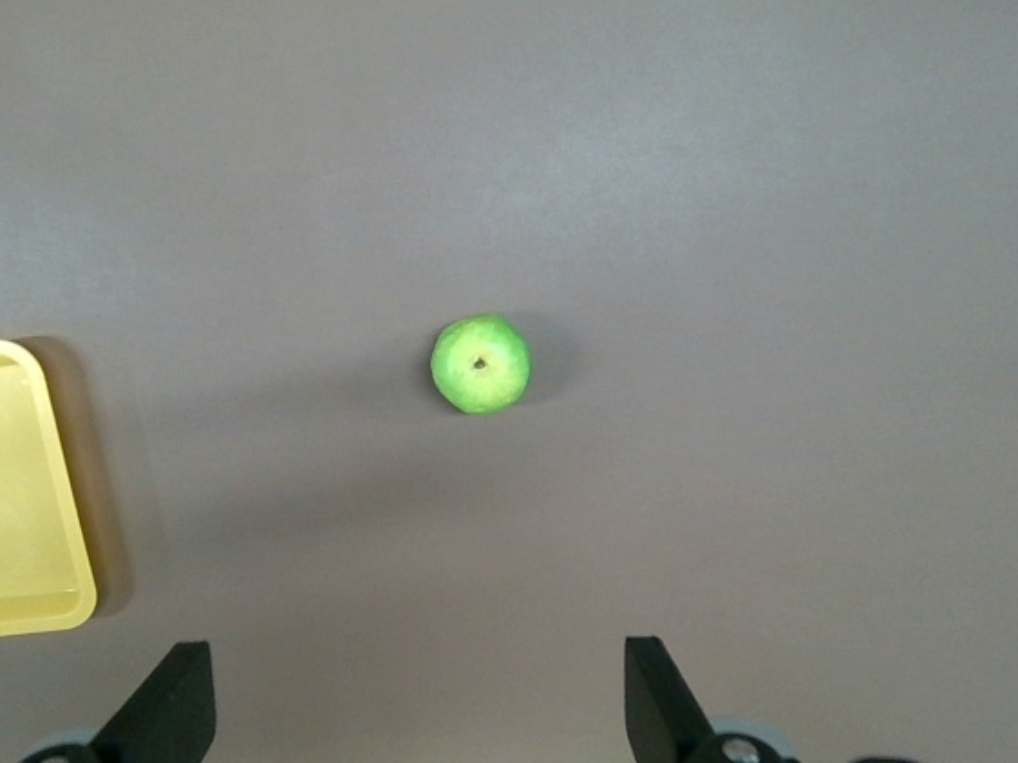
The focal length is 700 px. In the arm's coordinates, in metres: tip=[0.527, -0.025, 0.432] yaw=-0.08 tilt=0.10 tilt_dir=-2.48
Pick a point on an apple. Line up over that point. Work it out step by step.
Apple: pixel (480, 362)
Going straight down, the gripper lands at: (481, 387)
Error right in the picture ~ -0.001 m
Error up in the picture ~ 0.019 m
Picture right, in the arm's axes = (cos(yaw), sin(yaw)) = (cos(-0.08), sin(-0.08)) = (0.997, -0.080)
Picture up, in the arm's axes = (-sin(yaw), cos(yaw)) = (0.080, 0.997)
Move = error right * picture right + error up * picture up = -0.001 * (0.997, -0.080) + 0.019 * (0.080, 0.997) = (0.001, 0.019) m
Target = tip + move = (0.527, -0.025) + (0.001, 0.019) = (0.528, -0.006) m
Distance to move = sqrt(0.001**2 + 0.019**2) = 0.019 m
Lined up to begin with (within 0.02 m)? 0.019 < 0.02, so yes
